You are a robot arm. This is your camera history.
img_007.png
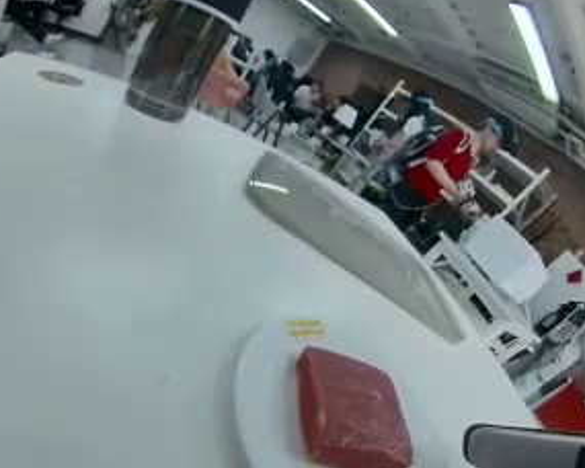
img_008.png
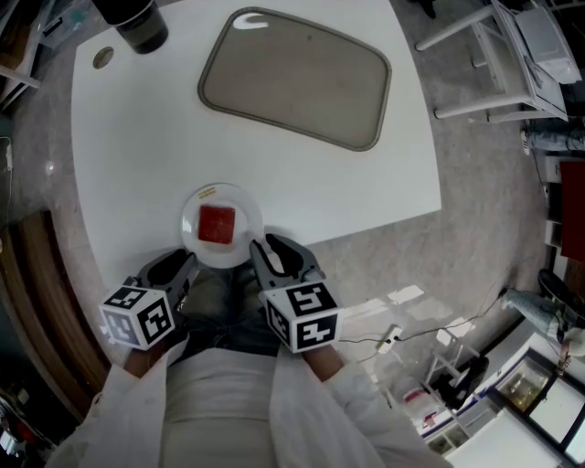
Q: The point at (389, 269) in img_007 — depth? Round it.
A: Approximately 17 in
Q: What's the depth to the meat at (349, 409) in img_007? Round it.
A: Approximately 5 in
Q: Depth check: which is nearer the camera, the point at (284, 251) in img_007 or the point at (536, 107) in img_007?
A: The point at (284, 251) in img_007
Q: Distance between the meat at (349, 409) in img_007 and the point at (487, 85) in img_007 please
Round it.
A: Approximately 206 in
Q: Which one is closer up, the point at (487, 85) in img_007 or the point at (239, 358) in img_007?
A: The point at (239, 358) in img_007
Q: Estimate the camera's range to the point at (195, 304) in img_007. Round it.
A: Approximately 7 in
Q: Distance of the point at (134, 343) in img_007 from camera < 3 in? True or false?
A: False
